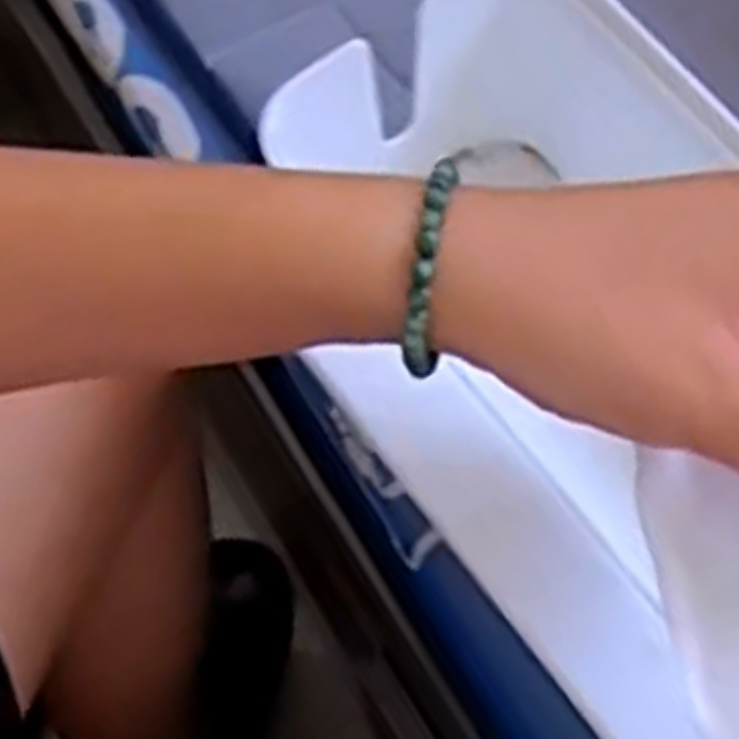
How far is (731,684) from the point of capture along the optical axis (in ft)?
1.03

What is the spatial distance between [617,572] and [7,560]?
249mm

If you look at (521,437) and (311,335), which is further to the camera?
(521,437)

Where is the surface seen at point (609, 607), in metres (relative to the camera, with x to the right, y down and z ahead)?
(0.070, 0.069, 0.391)

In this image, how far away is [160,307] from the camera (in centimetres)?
31.9

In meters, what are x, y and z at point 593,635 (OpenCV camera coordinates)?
(0.066, 0.078, 0.395)

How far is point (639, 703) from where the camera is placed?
0.39 metres

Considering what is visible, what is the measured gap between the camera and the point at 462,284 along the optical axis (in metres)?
0.30

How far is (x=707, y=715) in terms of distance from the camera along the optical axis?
1.048 feet

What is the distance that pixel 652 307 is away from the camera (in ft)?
0.95

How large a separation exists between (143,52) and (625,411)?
0.43 metres

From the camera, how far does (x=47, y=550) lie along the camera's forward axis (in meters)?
0.53

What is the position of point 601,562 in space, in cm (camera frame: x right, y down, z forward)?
(6.8, 5.7, 39.4)

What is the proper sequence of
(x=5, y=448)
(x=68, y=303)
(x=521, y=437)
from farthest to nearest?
(x=5, y=448) > (x=521, y=437) > (x=68, y=303)

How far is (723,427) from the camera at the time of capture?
290 mm

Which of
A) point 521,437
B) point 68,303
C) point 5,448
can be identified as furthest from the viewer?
point 5,448

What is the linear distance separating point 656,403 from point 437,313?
0.05 meters

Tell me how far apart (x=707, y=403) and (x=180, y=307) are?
125mm

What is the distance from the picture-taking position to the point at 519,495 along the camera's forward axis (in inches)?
15.93

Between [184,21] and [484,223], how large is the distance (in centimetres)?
38.4

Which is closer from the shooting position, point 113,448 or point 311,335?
point 311,335

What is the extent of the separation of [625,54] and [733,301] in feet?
0.76
